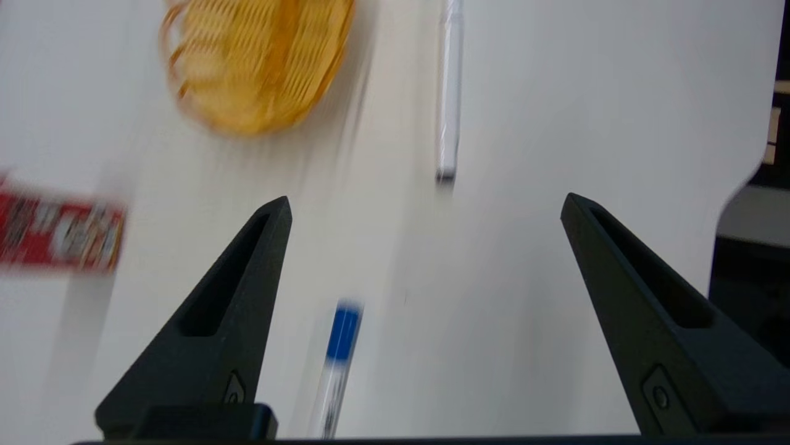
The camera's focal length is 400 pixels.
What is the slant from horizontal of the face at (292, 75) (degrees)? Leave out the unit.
9
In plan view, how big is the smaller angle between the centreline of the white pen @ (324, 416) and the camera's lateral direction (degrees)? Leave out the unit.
77
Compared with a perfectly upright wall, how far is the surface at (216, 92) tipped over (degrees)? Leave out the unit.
31
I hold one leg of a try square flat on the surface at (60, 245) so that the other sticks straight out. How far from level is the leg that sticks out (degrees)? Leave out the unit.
2
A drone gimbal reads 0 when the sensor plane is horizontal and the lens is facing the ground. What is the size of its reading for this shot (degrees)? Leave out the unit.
9
